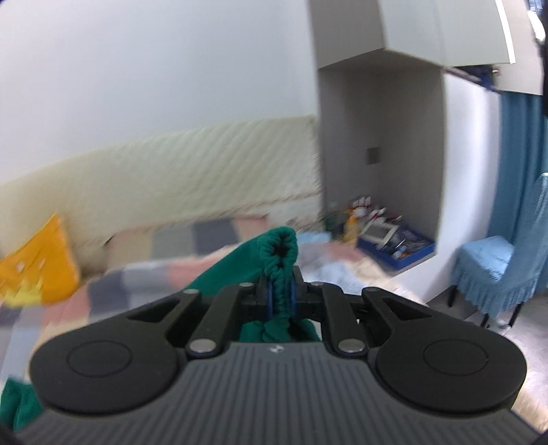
Check: the point at x=376, y=117 nearer than 80cm to camera? no
whats closer to the camera the point at x=219, y=133 or the point at x=192, y=313 the point at x=192, y=313
Measure how far the point at x=452, y=91 and the point at x=219, y=133 are from each other. roughly 99.1cm
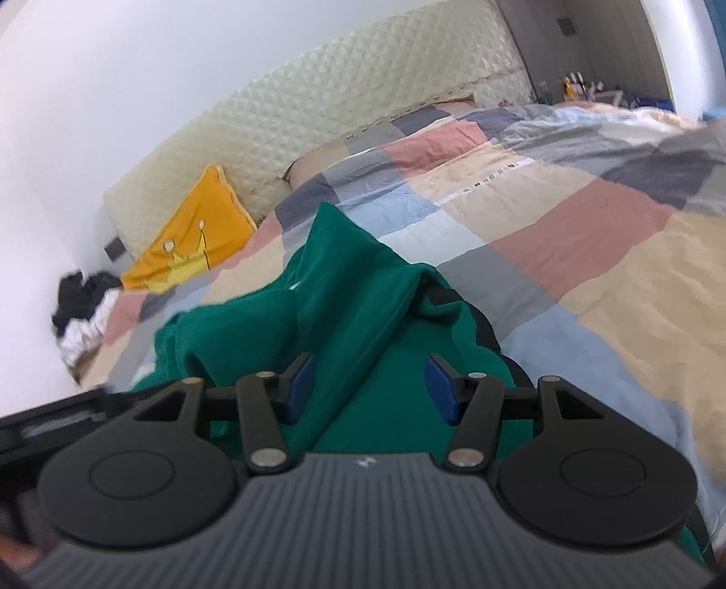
Check: the point at x=95, y=258 nearer than 54cm to camera? no
whats closer to the camera the point at x=592, y=197 or the point at x=203, y=98 the point at x=592, y=197
Measure how far the point at x=592, y=197 and the point at x=233, y=149 are from each other. roughly 110.8cm
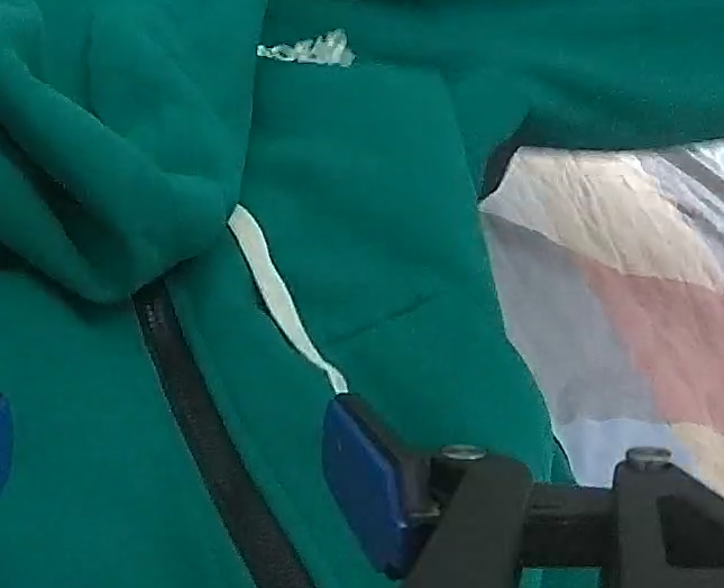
Check: the point at x=445, y=495 nearer than 20cm to camera? yes
whats closer to the camera the point at x=644, y=293 or the point at x=124, y=123 the point at x=124, y=123
Measure how far the point at x=264, y=219 and the point at x=150, y=413 are from each other. roughly 10.2cm
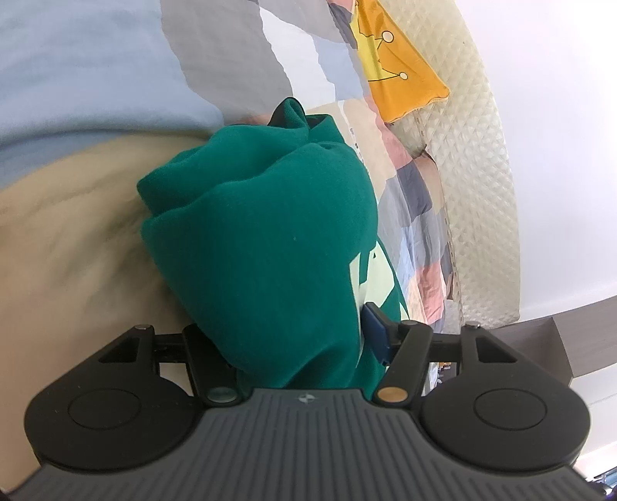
Check: the point at x=396, y=23 nearer than 40cm to camera? no
whats closer to the camera the point at x=475, y=143 or the point at x=467, y=256 the point at x=475, y=143
Measure how far the point at x=112, y=148 and the point at x=103, y=139 are from each other. roughly 0.7cm
